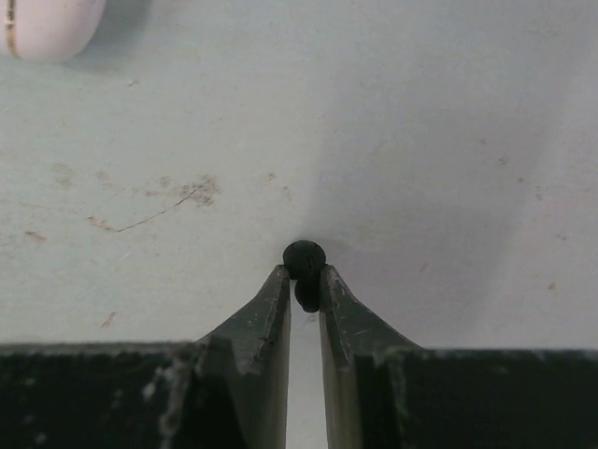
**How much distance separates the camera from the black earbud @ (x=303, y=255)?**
0.148 meters.

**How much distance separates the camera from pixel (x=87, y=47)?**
0.112 meters.

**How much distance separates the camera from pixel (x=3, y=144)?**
0.113 meters.

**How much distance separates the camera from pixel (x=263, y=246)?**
0.150 meters.

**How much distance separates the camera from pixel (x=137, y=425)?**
0.031 meters.

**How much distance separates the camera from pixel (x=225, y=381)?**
0.043 meters.

